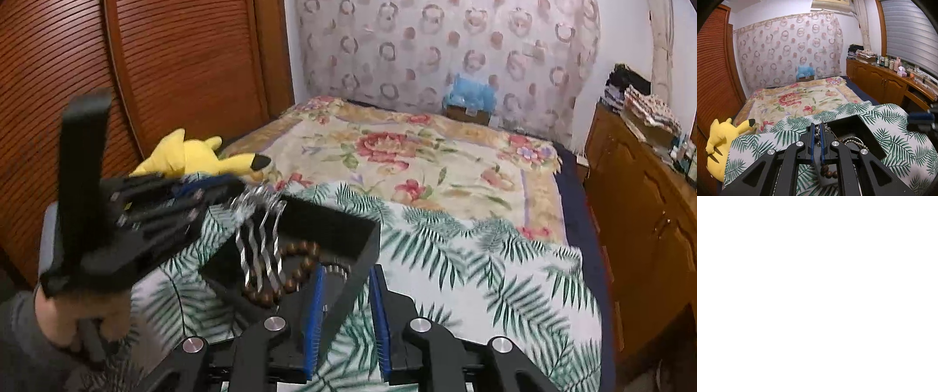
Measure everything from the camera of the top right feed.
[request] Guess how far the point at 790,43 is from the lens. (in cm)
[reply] 151.0 cm
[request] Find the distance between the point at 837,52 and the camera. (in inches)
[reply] 70.8 in
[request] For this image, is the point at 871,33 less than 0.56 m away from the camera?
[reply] no
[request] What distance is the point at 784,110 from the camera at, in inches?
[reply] 31.7 in
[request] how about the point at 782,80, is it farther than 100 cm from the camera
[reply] yes
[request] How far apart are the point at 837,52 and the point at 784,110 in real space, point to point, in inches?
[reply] 67.1 in
